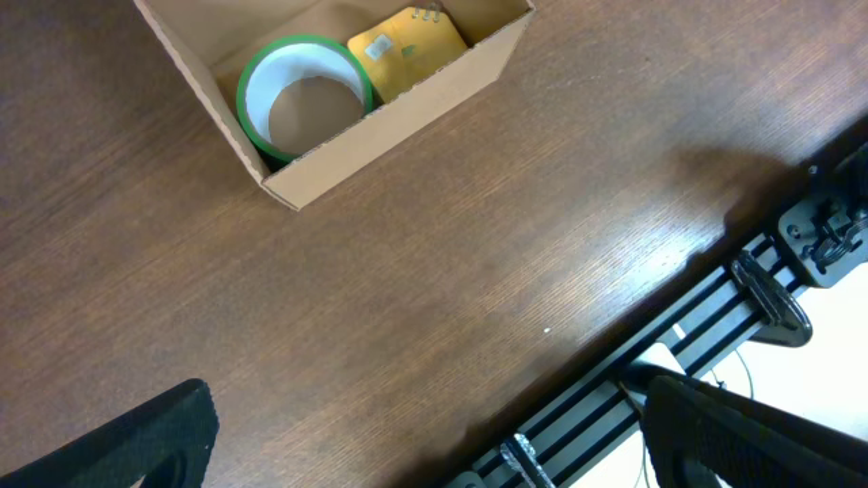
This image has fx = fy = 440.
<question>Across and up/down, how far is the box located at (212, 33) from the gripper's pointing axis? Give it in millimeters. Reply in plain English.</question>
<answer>The alignment correction needed for the box located at (212, 33) in the gripper's frame is 158 mm left and 71 mm up.</answer>
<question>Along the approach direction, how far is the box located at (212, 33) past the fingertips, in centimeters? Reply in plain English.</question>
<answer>Along the tool axis, the box located at (212, 33) sits beyond the tool tip by 27.3 cm.</answer>
